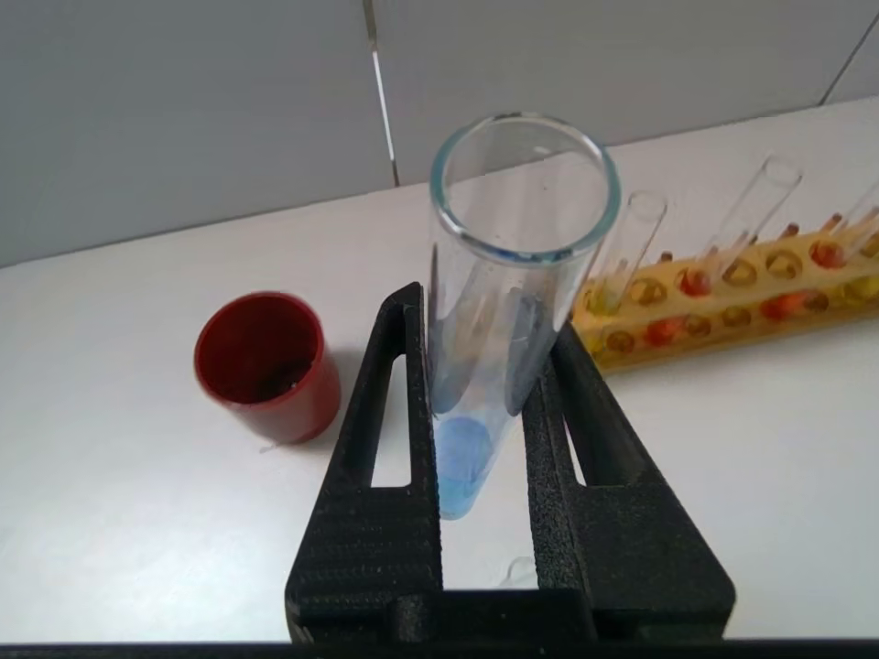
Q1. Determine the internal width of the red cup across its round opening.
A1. 7.6 cm

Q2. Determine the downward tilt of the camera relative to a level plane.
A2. 61 deg

